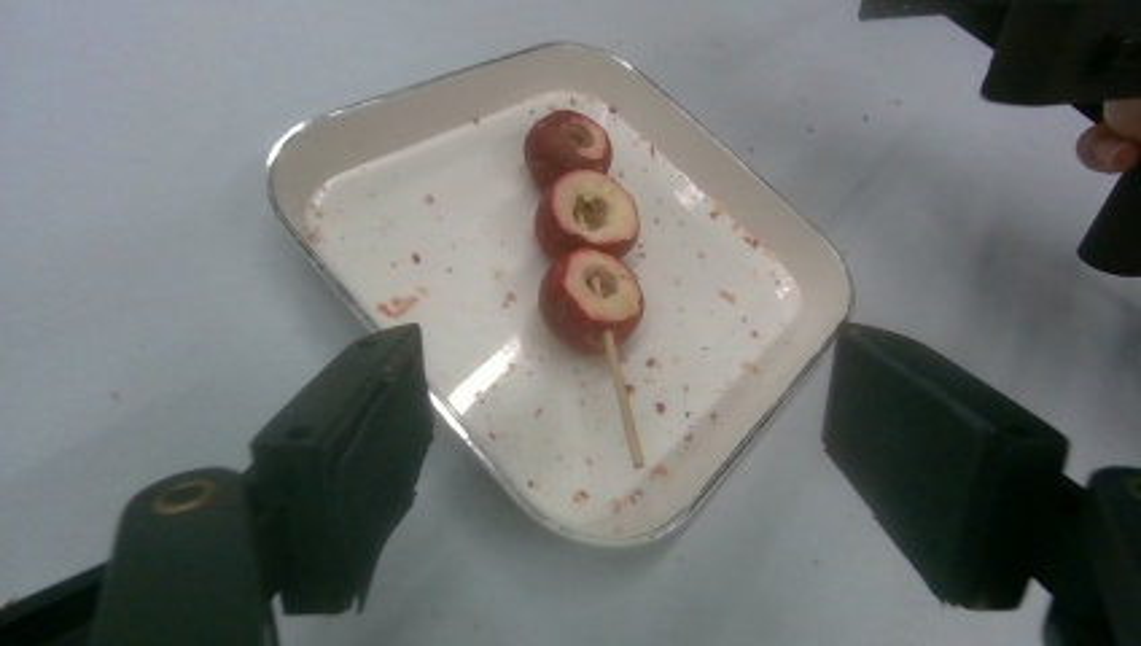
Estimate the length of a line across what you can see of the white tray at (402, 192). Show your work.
Actual size ≈ 15.4 cm
Opposite edges: (395, 95), (745, 445)
Apparent size = √((745 - 395)² + (445 - 95)²) = 495 px
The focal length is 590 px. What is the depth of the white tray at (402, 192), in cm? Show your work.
Distance from the camera = focal length × actual size / apparent size = 590 × 15.4 / 495 = 18.4 cm
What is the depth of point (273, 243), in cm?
16.6
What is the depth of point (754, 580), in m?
0.157
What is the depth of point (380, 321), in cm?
16.0
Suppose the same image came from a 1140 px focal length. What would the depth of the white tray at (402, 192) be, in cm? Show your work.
Distance from the camera = focal length × actual size / apparent size = 1140 × 15.4 / 495 = 35.5 cm
